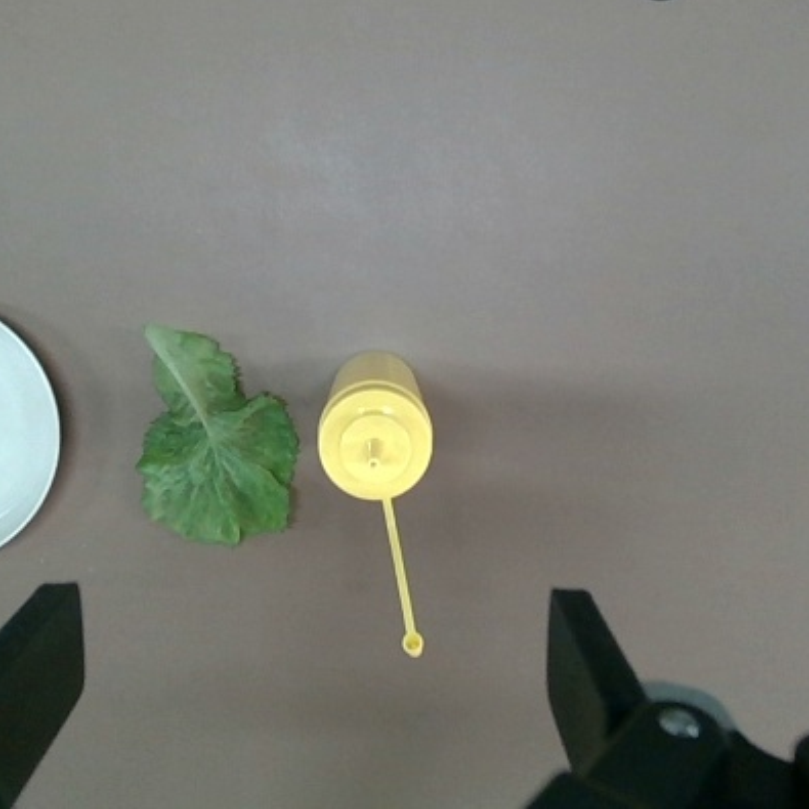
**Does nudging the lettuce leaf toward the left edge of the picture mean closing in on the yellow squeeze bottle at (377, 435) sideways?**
no

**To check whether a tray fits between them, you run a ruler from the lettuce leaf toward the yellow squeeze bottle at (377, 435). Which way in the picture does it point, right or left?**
right

